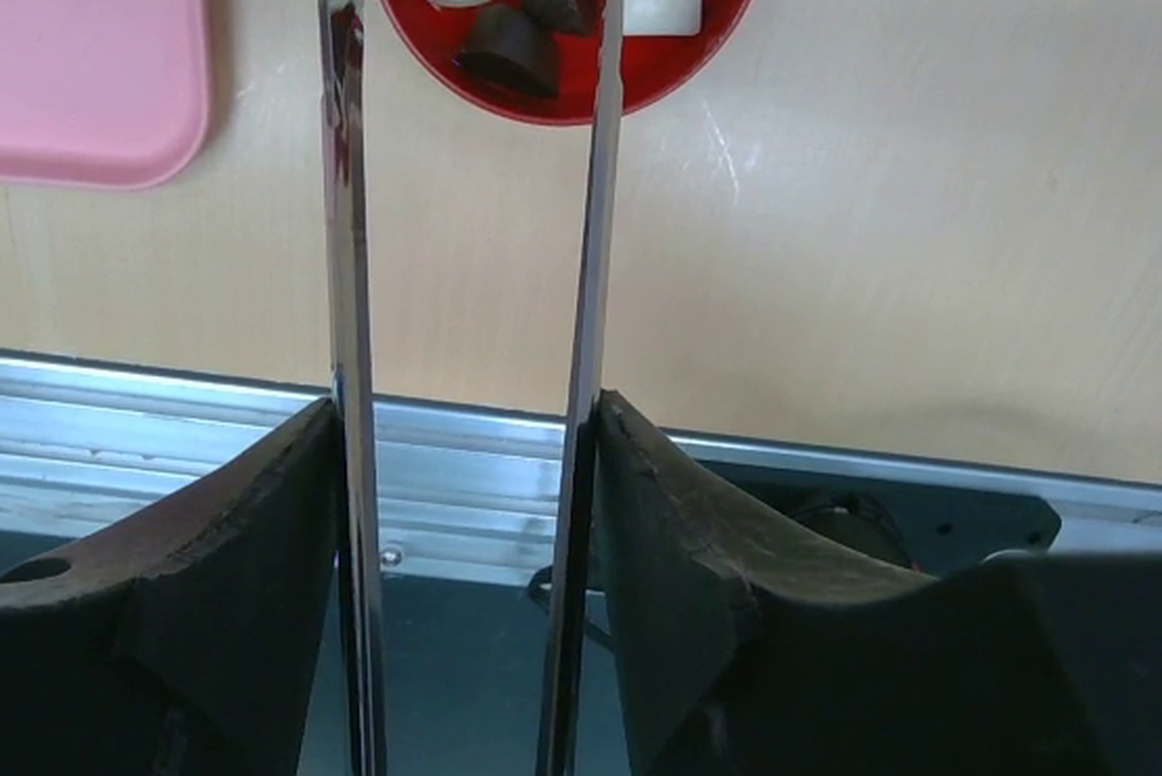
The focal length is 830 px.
1. Not the pixel distance, the real one: how far is the dark chocolate located at x=508, y=51 from the pink tray located at x=30, y=49 (inches)?
Approx. 6.1 in.
2. the dark chocolate located at x=508, y=51 how wide
I need it in inches.
Approx. 1.1 in.
3. Tell me the distance from the camera to the pink tray located at x=30, y=49. I need it in inches.
Approx. 10.3 in.
